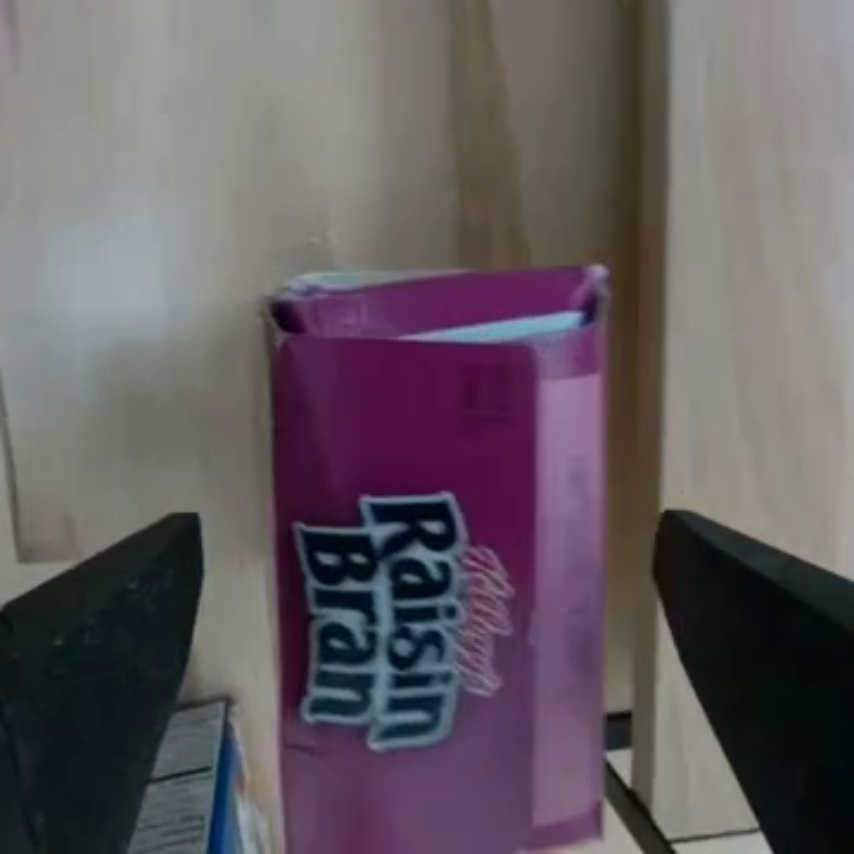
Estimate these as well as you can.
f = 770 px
Prompt: Assuming the fingertips can cover 6 cm in a straight line, is the pink Raisin Bran cereal box @ (440, 437) close enough for them to reach? Return a boolean.
Response: true

Prompt: Given the location of the Raisin Bran lettering @ (383, 570), what camera-frame translation (left/right, up/down, forward/back) would bring the pink Raisin Bran cereal box @ (440, 437) to it?
Response: 0.6 cm left, 1.4 cm down, 0.2 cm forward

